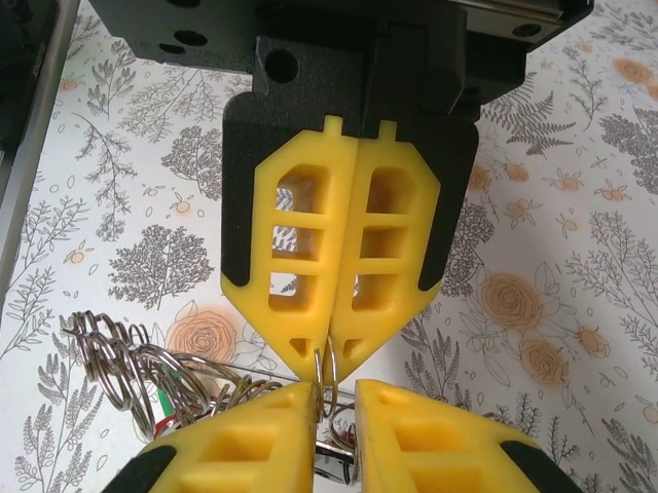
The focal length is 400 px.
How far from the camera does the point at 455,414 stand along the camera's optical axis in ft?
0.235

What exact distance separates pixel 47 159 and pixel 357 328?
299mm

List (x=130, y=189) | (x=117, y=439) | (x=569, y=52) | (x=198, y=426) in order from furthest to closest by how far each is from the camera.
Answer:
1. (x=569, y=52)
2. (x=130, y=189)
3. (x=117, y=439)
4. (x=198, y=426)

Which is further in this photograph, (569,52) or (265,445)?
(569,52)

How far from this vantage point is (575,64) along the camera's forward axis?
40.9cm

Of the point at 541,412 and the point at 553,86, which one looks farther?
the point at 553,86

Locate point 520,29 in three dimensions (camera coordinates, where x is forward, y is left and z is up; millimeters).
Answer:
(94, -45, 51)

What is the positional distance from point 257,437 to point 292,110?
0.061 m

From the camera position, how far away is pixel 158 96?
33.2 centimetres

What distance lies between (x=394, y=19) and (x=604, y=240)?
0.964ft

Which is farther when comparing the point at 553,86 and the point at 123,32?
the point at 553,86

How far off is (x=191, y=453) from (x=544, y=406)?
22.9 cm

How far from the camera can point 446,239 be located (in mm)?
93

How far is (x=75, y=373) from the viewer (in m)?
0.217

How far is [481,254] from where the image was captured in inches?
11.01

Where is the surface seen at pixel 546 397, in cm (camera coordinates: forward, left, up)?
(23.2, -12.5, -8.9)

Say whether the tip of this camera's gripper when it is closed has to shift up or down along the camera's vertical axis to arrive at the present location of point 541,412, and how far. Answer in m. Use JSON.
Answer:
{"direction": "down", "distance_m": 0.060}

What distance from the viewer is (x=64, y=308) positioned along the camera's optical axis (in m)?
0.235

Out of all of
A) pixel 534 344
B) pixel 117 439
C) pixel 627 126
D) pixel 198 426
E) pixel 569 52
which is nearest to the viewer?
pixel 198 426

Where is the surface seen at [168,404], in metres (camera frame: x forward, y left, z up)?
(0.207, 0.085, -0.082)

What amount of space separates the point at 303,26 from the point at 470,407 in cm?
21.7

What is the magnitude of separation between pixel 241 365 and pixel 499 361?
15.3 cm

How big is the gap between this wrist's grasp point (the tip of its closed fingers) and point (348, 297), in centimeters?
2.4

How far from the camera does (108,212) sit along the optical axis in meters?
0.271

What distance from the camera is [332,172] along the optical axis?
8.1 centimetres

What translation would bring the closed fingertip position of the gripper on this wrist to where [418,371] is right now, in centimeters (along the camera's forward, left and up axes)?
(14.1, -5.0, -3.7)

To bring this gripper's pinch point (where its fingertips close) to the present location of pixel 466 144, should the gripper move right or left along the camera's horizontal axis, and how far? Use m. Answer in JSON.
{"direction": "right", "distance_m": 0.027}
